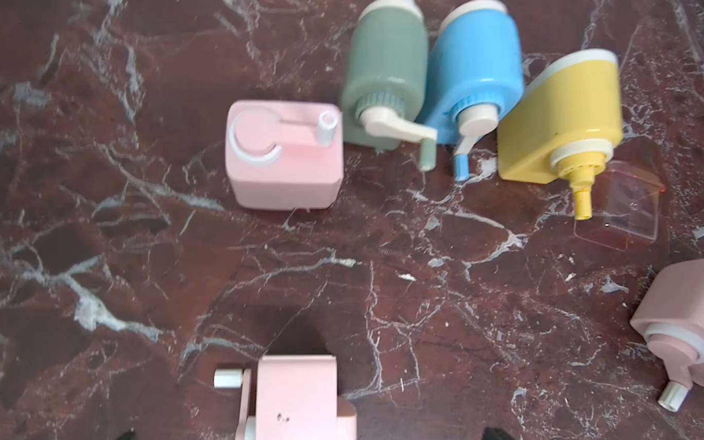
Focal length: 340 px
The upright pink sharpener @ 283,153 sits 22 cm from the camera.
Measured from the camera, the spot at pixel 654,397 is 31 cm away.
In camera coordinates, the spot at pixel 311,399 has a depth of 20 cm.
